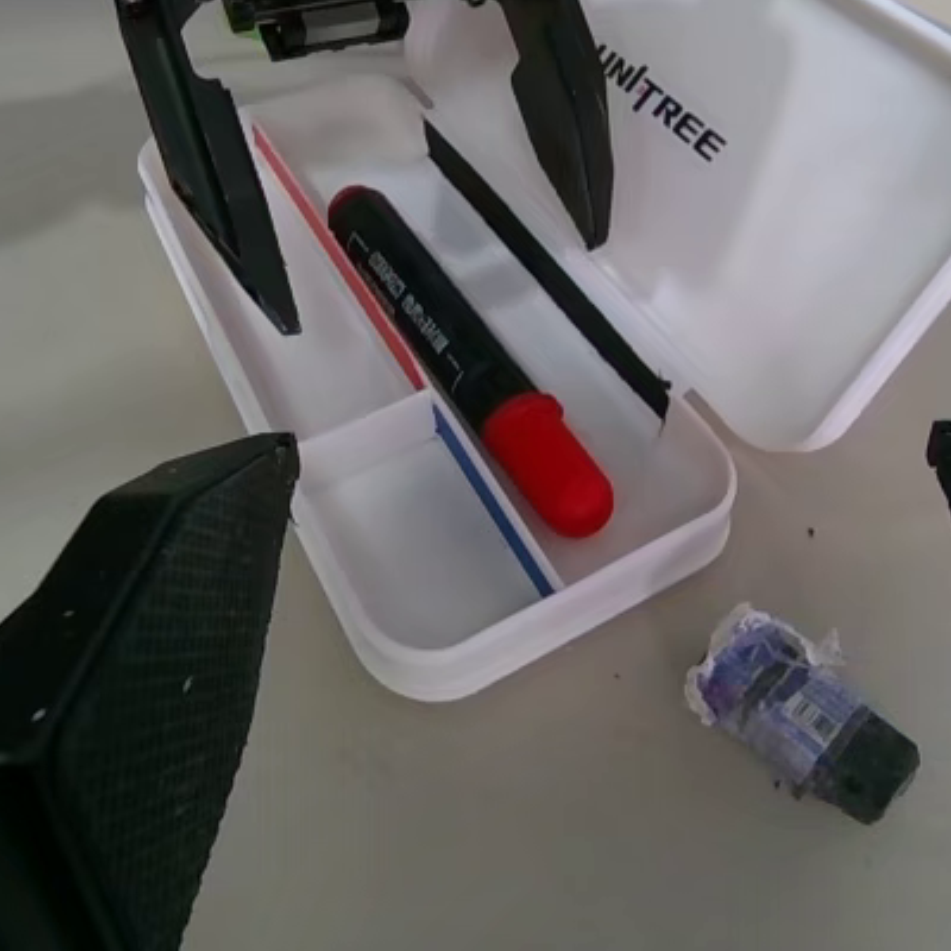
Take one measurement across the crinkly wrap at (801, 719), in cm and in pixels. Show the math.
Real size ≈ 2.2 cm
Edge pixels: (764, 764), (842, 671)
Apparent size = √((842 - 764)² + (764 - 671)²) = 121 px
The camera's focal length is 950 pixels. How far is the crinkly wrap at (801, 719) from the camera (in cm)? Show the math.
Depth = focal length × real size / apparent size = 950 × 2.2 / 121 = 17.3 cm
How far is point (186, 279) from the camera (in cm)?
24.6
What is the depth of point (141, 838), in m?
0.064
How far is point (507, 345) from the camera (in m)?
0.252
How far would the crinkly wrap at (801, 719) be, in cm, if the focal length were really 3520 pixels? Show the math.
Depth = focal length × real size / apparent size = 3520 × 2.2 / 121 = 64.0 cm
